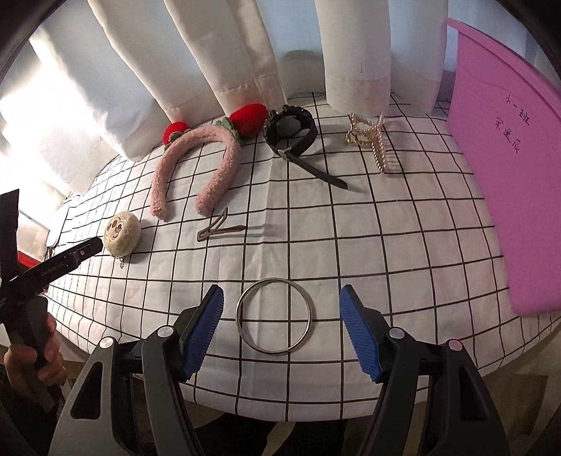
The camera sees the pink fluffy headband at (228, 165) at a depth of 249 millimeters.
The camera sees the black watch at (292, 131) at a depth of 264 millimeters.
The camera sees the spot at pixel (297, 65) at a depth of 269 millimeters.
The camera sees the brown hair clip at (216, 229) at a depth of 223 millimeters.
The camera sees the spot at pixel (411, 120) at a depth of 251 millimeters.
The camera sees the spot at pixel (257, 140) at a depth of 290 millimeters.
